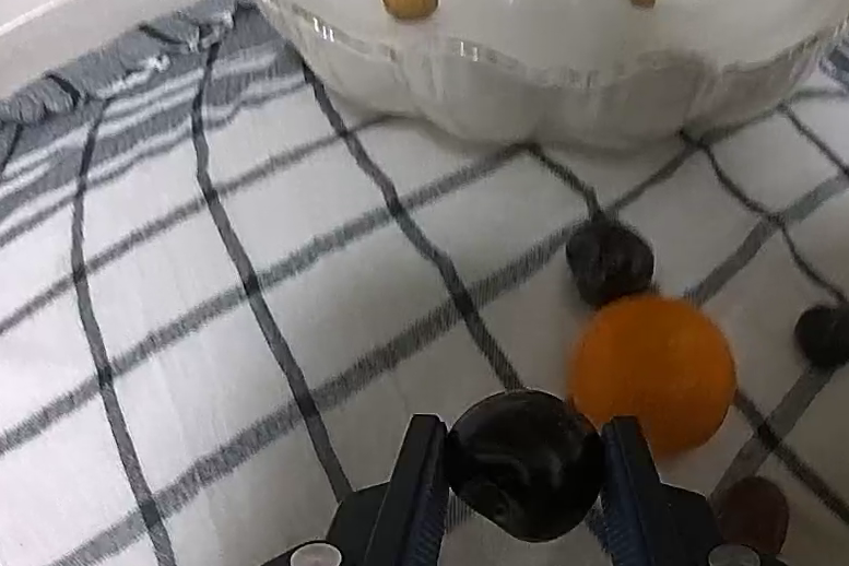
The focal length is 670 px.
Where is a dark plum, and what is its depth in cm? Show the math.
Position in the image: (527, 475)
Endpoints: (459, 416), (592, 505)
Span in pixels = sqrt((592 - 459)**2 + (505 - 416)**2) = 160 px
Actual span ~ 2.9 cm
Depth = focal length * actual span / span in pixels = 670 * 2.9 / 160 = 12.1 cm
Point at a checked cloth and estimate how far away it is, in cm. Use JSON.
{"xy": [95, 353], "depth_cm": 19.8}
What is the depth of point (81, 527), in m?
0.16
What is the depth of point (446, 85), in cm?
20.4
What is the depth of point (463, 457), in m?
0.11
